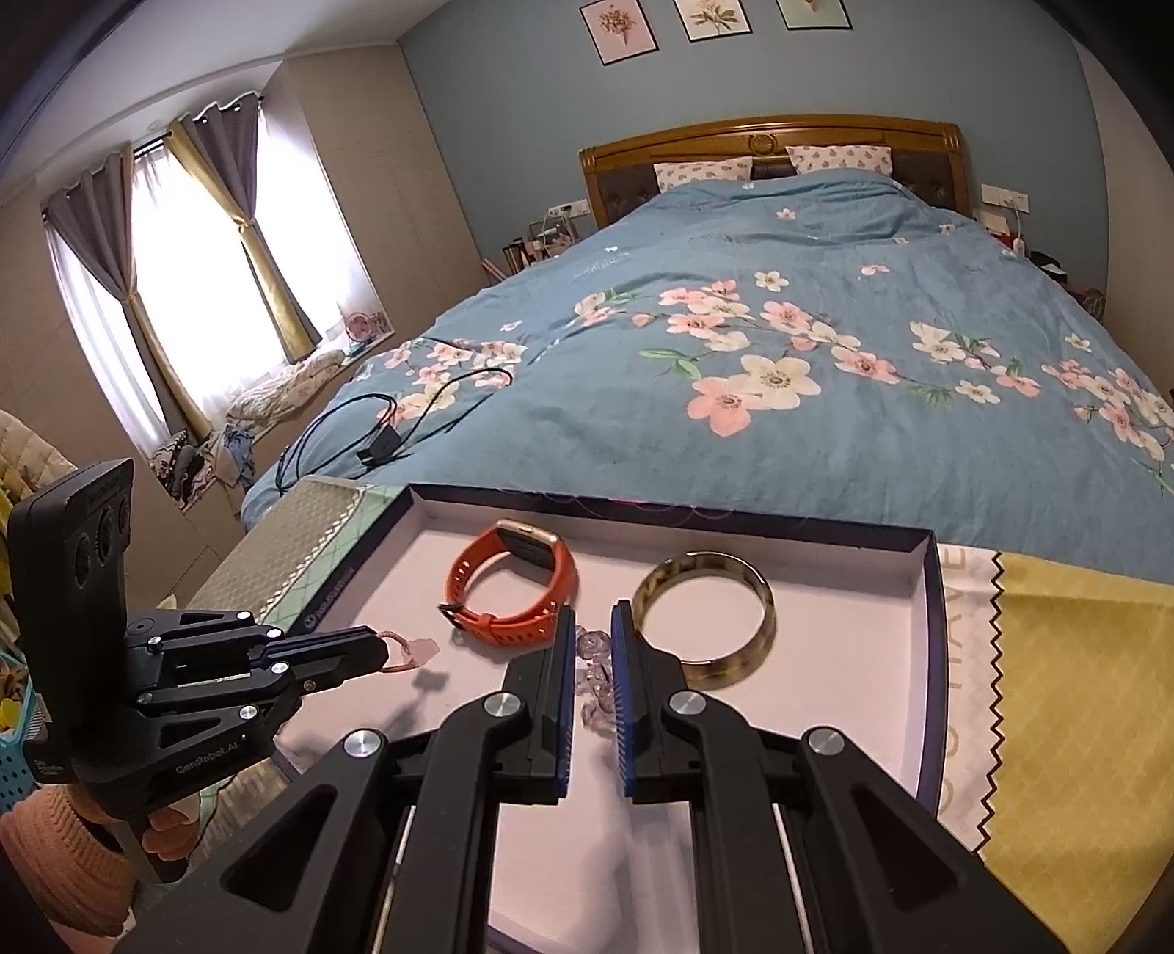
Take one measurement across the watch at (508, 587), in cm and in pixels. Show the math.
Physical span ≈ 6.1 cm
Endpoints: (485, 640), (537, 527)
Apparent span = √((537 - 485)² + (640 - 527)²) = 124 px
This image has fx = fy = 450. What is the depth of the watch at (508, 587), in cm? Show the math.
Depth = focal length · physical span / apparent span = 450 · 6.1 / 124 = 22.1 cm
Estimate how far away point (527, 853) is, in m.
0.13
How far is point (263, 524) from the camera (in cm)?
39.1
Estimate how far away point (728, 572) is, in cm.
20.0
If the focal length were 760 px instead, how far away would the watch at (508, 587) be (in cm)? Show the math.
Depth = focal length · physical span / apparent span = 760 · 6.1 / 124 = 37.4 cm
